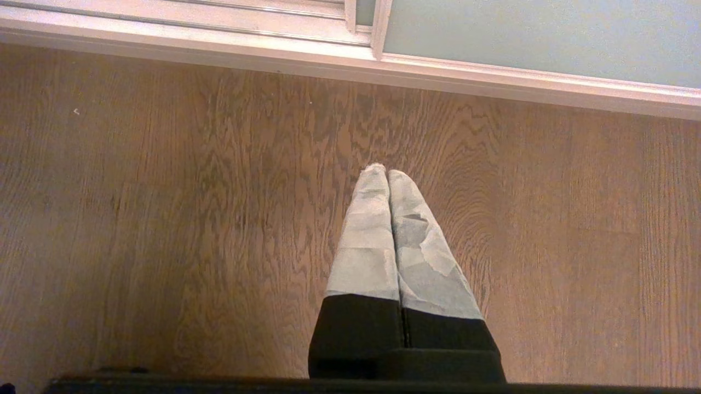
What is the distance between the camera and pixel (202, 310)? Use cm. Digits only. 60.6
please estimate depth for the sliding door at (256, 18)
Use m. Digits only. 0.573
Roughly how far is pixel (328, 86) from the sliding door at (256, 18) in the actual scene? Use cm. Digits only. 16.1
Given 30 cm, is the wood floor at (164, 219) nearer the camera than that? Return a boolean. False
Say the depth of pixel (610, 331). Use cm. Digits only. 63.8
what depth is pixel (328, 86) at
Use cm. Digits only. 64.2
